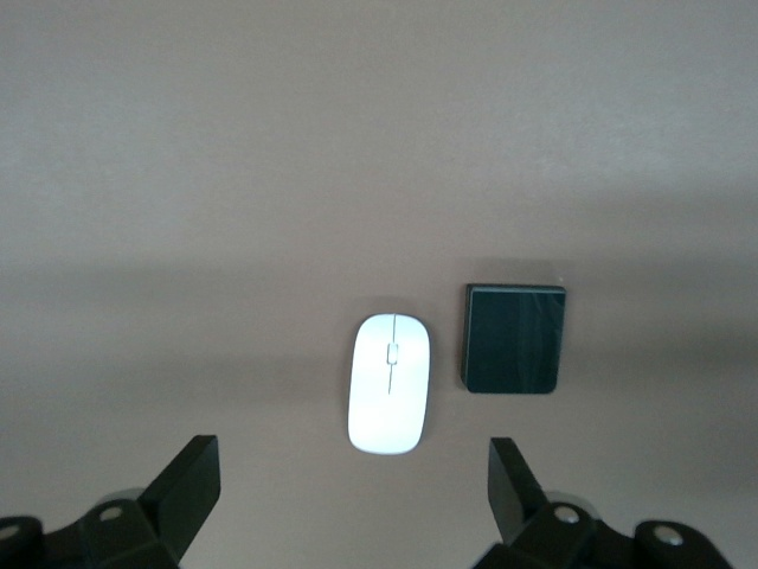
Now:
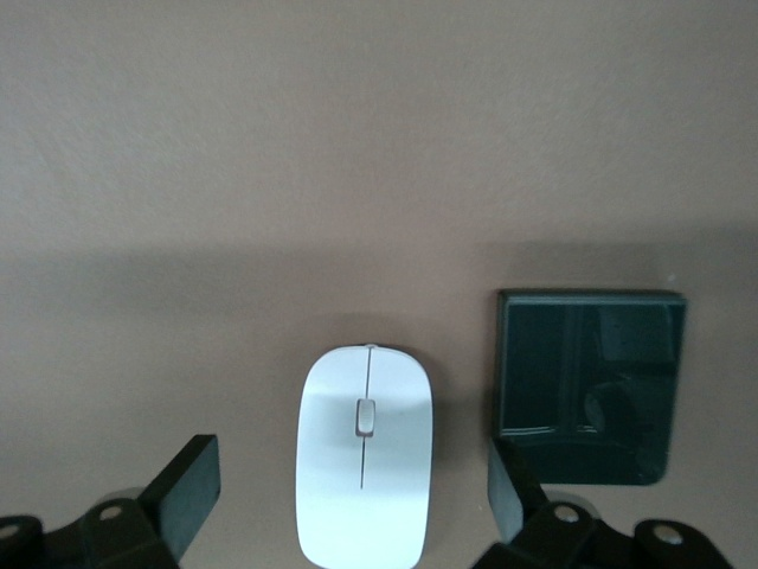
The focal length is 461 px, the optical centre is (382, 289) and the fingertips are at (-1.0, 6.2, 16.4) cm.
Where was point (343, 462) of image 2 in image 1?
[378, 380]
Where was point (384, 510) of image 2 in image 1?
[401, 407]
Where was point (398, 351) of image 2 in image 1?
[411, 317]
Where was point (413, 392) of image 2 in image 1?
[419, 341]
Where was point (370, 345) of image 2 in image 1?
[394, 313]
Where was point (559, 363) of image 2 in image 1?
[499, 327]
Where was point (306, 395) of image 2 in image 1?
[357, 341]
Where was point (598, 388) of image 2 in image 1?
[519, 342]
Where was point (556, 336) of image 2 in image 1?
[498, 311]
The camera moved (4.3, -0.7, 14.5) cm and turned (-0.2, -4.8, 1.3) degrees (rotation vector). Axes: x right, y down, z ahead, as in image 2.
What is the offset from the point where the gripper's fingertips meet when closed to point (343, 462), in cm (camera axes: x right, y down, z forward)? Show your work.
In image 1: (378, 380)
Lens distortion: small
Corrected for the turn = (378, 380) rotated by (0.2, 4.8, -1.3) degrees = (419, 378)
Disparity in y = 378 - 462 = -84 px
Pixels from centre = 378 - 289 = 89 px
Depth = (focal length · move down - pixels from centre · move ahead) / disparity = (461 · (-0.7) - 89 · 14.5) / (-84) = (-322.7 - 1290.5) / (-84) = -1613.2 / (-84) = 19.2 cm
Right of the camera = (x - centre x) · depth / focal length = (343 - 382) · 19.2 / 461 = -1.6 cm
Down from the camera = (y - centre y) · depth / focal length = (462 - 289) · 19.2 / 461 = 7.2 cm
Offset = (right, down, depth) - fingertips = (-1.6, 7.2, 19.2) - (-1.0, 6.2, 16.4) = (-0.6, 1.0, 2.8) cm
Would closing now pinch that exact spot? no
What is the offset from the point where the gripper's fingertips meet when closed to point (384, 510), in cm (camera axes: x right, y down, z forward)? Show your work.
In image 1: (401, 407)
Lens distortion: small
Corrected for the turn = (401, 407) rotated by (0.2, 4.8, -1.3) degrees = (443, 405)
Disparity in y = 405 - 510 = -105 px
Pixels from centre = 405 - 289 = 116 px
Depth = (focal length · move down - pixels from centre · move ahead) / disparity = (461 · (-0.7) - 116 · 14.5) / (-105) = (-322.7 - 1682) / (-105) = -2004.7 / (-105) = 19.1 cm
Right of the camera = (x - centre x) · depth / focal length = (384 - 382) · 19.1 / 461 = 0.1 cm
Down from the camera = (y - centre y) · depth / focal length = (510 - 289) · 19.1 / 461 = 9.2 cm
Offset = (right, down, depth) - fingertips = (0.1, 9.2, 19.1) - (-1.0, 6.2, 16.4) = (1.1, 3.0, 2.7) cm
Would closing now pinch that exact spot? no
